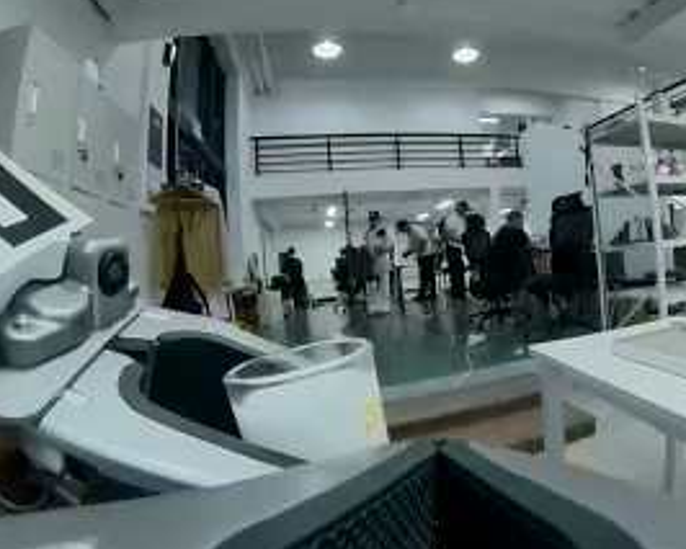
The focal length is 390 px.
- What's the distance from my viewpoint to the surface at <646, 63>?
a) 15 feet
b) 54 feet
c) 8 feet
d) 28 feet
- c)
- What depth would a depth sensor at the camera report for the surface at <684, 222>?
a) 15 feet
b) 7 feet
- b)
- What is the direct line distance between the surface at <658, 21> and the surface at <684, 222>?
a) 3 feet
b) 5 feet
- b)
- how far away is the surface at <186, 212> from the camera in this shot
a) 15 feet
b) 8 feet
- b)
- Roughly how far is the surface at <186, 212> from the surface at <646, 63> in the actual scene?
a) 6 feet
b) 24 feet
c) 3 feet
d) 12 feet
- d)
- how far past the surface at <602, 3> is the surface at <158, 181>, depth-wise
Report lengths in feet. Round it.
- 3 feet
